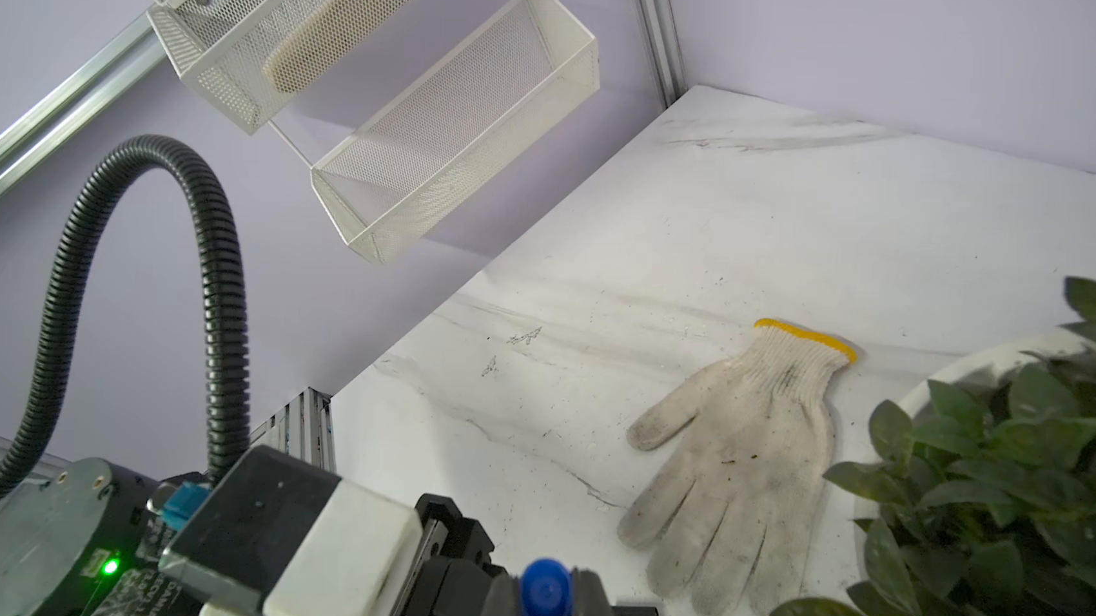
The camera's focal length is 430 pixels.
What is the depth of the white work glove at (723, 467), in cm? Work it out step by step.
Real size ≈ 21.5 cm
Edges: (692, 602), (758, 322)
Apparent size = sqrt((758 - 692)^2 + (602 - 322)^2) = 288 px
Distance = focal length * real size / apparent size = 430 * 21.5 / 288 = 32.1 cm
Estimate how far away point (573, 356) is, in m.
0.469
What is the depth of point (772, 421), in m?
0.328
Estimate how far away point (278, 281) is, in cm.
58.5
